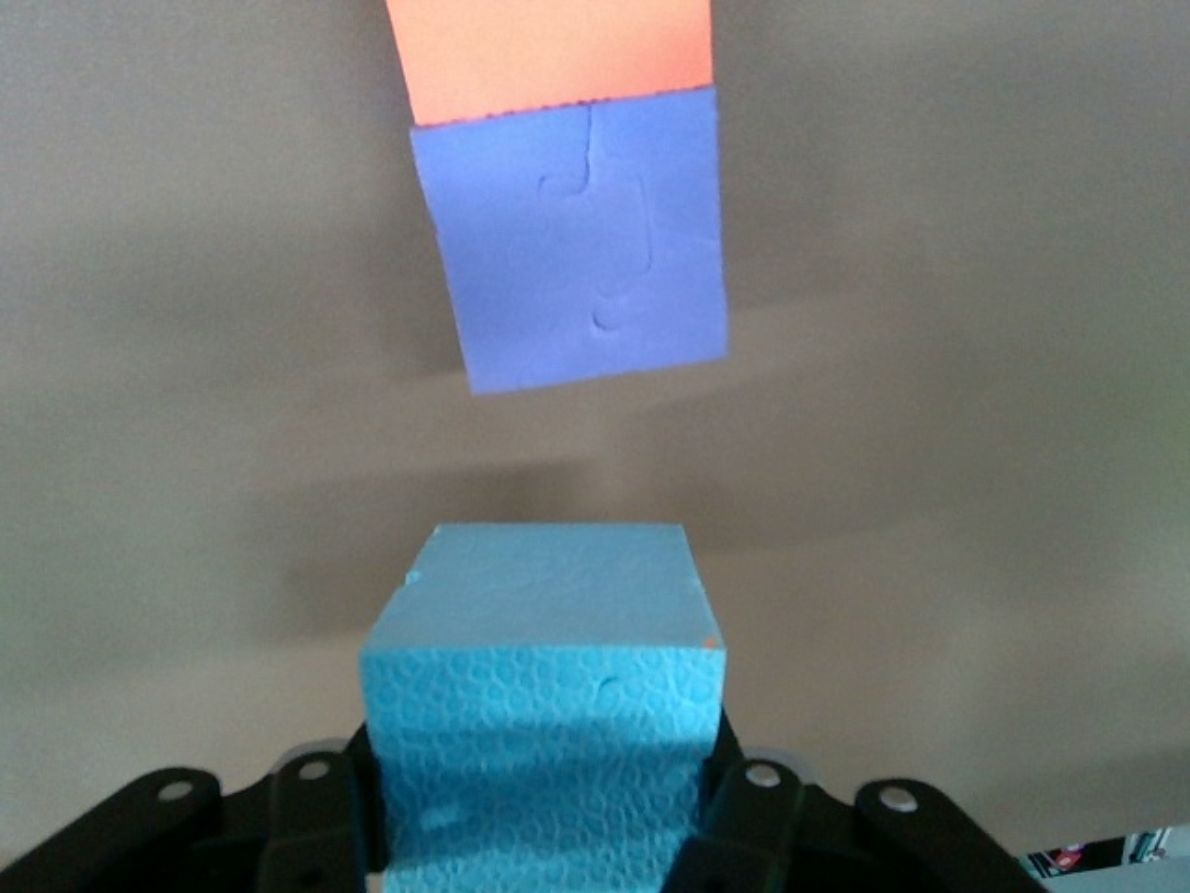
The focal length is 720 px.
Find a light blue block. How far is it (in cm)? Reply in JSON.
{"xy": [543, 665], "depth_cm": 11.4}
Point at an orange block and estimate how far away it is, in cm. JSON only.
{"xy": [476, 56], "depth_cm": 13.3}
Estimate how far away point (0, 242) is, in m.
0.20
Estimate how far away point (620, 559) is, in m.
0.15
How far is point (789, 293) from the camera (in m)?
0.23
